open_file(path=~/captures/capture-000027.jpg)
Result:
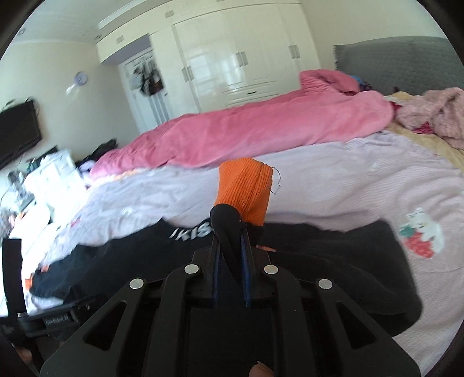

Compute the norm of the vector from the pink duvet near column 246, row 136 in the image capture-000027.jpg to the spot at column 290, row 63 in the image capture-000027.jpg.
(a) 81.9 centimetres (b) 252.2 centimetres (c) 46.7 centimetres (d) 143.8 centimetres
(b)
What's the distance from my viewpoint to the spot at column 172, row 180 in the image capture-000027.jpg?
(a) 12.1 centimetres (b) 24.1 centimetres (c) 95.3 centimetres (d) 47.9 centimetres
(d)
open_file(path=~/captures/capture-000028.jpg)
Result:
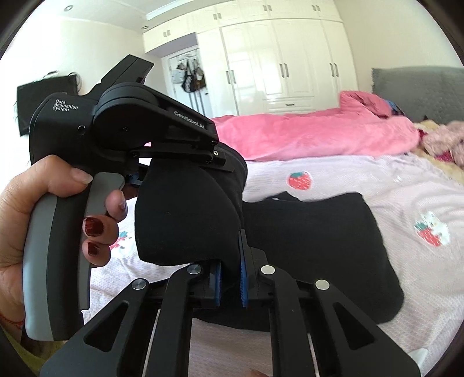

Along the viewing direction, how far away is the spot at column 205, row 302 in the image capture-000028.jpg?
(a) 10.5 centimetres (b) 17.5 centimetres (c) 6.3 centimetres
(c)
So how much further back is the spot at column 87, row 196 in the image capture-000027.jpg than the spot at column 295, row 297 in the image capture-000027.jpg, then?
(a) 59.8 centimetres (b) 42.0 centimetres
(a)
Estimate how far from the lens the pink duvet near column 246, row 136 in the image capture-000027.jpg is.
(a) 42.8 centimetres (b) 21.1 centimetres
(a)
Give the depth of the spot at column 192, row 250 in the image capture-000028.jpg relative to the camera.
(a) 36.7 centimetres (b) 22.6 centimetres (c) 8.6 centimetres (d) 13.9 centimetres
(c)
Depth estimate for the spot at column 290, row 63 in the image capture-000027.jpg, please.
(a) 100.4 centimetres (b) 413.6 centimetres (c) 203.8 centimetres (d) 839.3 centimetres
(c)
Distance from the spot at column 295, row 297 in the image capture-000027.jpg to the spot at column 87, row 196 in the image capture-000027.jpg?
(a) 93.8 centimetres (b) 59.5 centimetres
(a)
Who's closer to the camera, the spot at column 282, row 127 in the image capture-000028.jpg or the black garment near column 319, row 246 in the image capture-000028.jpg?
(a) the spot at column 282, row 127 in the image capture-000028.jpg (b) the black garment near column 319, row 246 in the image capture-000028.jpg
(b)
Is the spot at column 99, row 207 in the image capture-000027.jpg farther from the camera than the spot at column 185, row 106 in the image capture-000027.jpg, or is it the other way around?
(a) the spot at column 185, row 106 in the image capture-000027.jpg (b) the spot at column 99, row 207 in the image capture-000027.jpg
(a)
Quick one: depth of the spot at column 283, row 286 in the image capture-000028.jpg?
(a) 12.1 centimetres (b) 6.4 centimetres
(b)
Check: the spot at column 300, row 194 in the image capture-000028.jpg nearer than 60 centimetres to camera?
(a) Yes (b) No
(a)
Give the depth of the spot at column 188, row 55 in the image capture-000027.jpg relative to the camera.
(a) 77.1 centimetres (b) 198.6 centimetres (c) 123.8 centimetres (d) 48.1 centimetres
(b)
